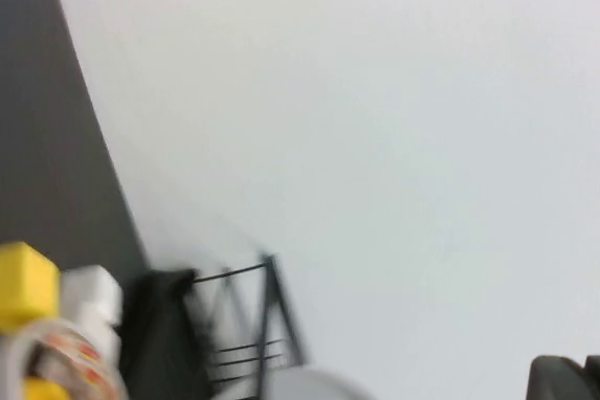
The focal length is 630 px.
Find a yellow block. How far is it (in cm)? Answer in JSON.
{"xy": [28, 276], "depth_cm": 37.4}
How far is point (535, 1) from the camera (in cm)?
60.5
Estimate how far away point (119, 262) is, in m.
0.624
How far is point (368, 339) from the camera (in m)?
0.755
